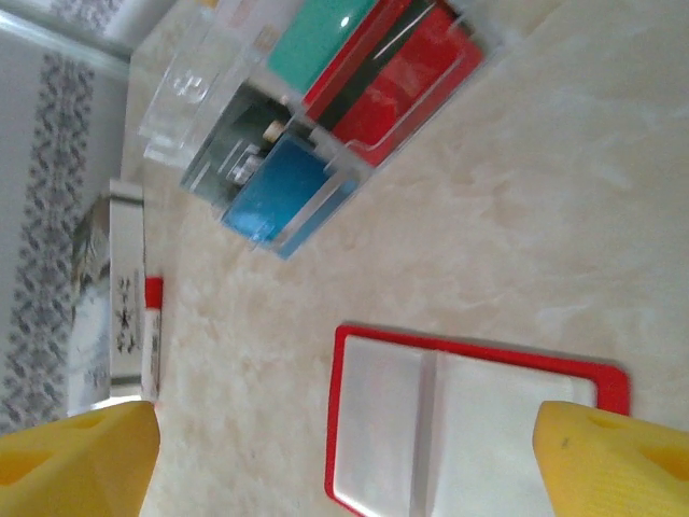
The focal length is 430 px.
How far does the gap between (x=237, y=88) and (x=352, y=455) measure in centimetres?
22.5

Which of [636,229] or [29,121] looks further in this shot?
[29,121]

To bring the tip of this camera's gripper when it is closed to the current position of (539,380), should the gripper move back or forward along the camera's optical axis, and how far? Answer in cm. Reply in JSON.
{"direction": "forward", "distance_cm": 8.6}

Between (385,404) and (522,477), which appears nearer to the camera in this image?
(522,477)

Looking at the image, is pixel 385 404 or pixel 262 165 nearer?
pixel 385 404

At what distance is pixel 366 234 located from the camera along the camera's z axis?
0.266m

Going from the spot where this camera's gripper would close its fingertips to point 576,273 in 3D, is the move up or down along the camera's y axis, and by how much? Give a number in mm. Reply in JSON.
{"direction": "up", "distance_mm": 31}

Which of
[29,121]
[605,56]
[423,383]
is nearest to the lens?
[605,56]

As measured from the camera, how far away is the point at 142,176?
1.851ft

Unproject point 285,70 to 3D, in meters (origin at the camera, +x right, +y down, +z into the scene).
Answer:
(-0.032, -0.103, 0.227)

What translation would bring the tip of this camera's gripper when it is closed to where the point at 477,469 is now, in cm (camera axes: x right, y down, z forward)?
(6.0, 5.9, 9.9)

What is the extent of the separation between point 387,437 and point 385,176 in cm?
15.1

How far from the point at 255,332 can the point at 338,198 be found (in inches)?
5.26

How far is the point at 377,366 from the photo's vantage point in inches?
9.41

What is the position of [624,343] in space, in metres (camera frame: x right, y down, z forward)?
(0.109, 0.031, 0.163)

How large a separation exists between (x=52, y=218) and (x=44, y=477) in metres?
0.692

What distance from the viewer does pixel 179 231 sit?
0.463m

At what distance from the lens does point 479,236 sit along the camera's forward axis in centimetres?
21.2

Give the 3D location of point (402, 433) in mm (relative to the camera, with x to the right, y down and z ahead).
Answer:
(30, 89, 221)

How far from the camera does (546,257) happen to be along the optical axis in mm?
188

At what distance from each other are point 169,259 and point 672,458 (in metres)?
0.477

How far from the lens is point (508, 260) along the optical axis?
7.86 inches

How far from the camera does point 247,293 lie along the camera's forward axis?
355mm

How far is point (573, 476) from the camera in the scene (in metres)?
0.080

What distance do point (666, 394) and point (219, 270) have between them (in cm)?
33.8

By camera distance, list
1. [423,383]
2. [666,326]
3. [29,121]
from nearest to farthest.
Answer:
1. [666,326]
2. [423,383]
3. [29,121]

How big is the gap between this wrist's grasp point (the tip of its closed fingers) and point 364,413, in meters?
0.156
